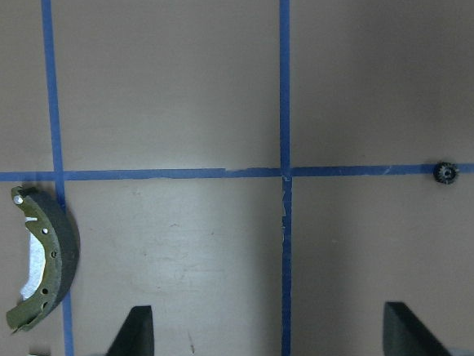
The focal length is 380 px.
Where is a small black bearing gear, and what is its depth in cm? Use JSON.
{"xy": [445, 171], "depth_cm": 38.2}
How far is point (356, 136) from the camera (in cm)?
38.5
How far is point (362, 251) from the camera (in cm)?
40.0
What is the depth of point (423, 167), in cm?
38.7
